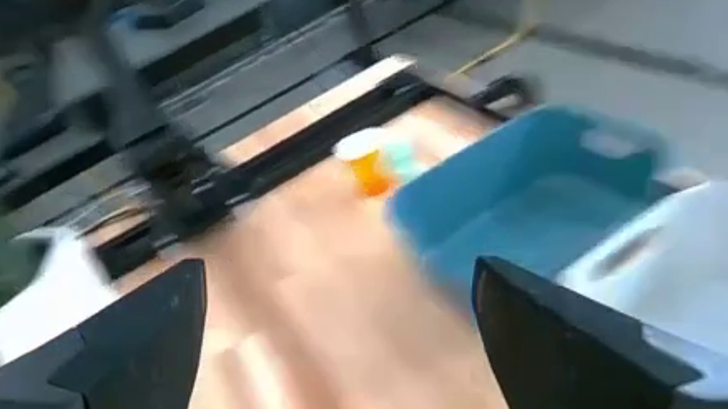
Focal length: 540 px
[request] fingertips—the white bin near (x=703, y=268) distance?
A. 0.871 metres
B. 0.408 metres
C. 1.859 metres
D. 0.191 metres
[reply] B
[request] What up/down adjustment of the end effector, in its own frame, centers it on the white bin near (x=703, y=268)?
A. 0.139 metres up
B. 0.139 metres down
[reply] B
